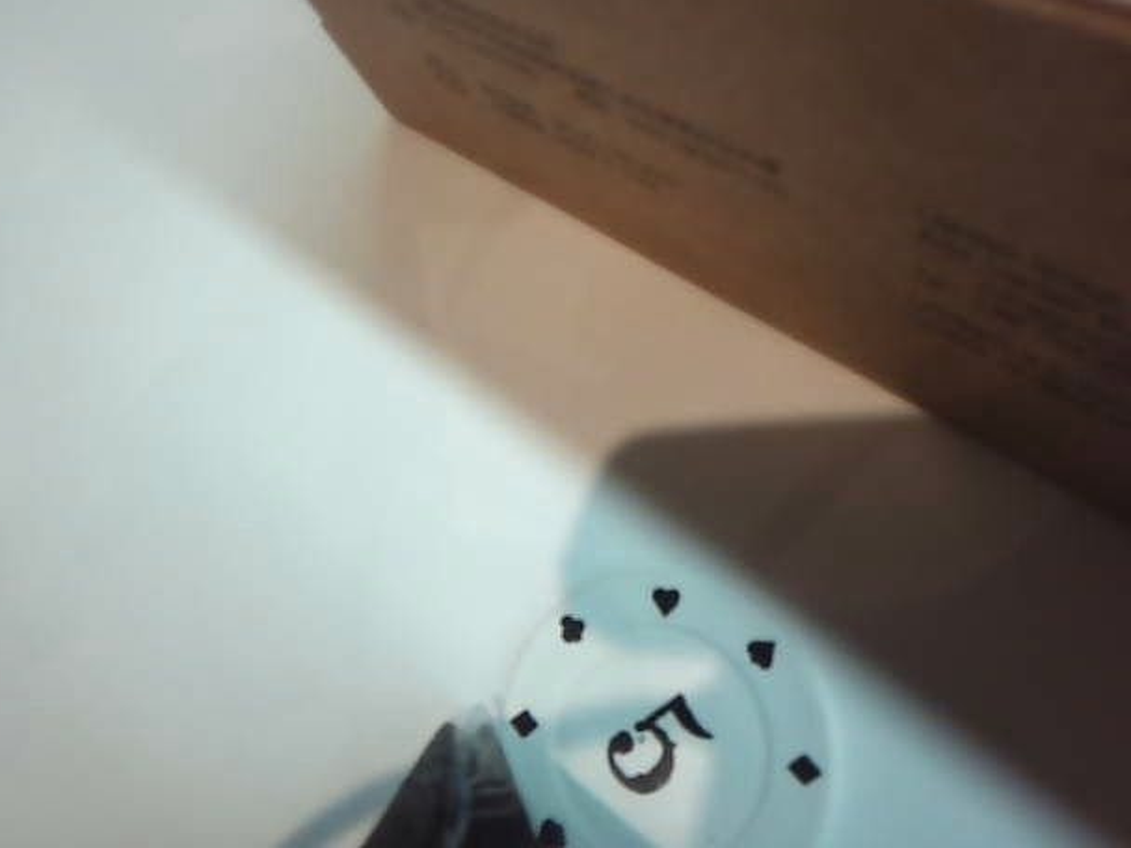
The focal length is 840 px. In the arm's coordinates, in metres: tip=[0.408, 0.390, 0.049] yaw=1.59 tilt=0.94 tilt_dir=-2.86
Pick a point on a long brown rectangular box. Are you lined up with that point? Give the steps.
Long brown rectangular box: pixel (873, 145)
Going straight down, the gripper lands at: (482, 727)
Gap right in the picture ≈ 0.047 m
Gap up in the picture ≈ 0.039 m
Picture right, in the arm's axes = (cos(yaw), sin(yaw)) = (cos(1.59), sin(1.59)) = (-0.019, 1.000)
Picture up, in the arm's axes = (-sin(yaw), cos(yaw)) = (-1.000, -0.019)
Move = gap right × picture right + gap up × picture up = 0.047 × (-0.019, 1.000) + 0.039 × (-1.000, -0.019) = (-0.040, 0.046) m
New position = tip + move = (0.408, 0.390) + (-0.040, 0.046) = (0.368, 0.436) m
Distance to move = √((-0.040)² + 0.046²) = 0.061 m
Lined up (within 0.02 m)? 0.061 ≥ 0.02, so no
